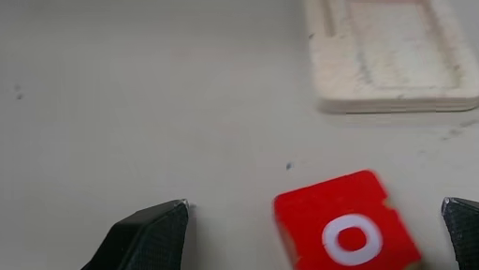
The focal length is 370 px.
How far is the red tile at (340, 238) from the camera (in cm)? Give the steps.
Actual size: about 3.1 cm
Endpoints: (290, 257), (400, 217)
Size in pixels = sqrt((400 - 290)^2 + (257 - 217)^2) = 117 px
Depth = focal length * actual size / size in pixels = 370 * 3.1 / 117 = 9.8 cm
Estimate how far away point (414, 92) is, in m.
0.12
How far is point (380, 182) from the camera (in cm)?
10.2
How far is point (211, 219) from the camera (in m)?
0.10
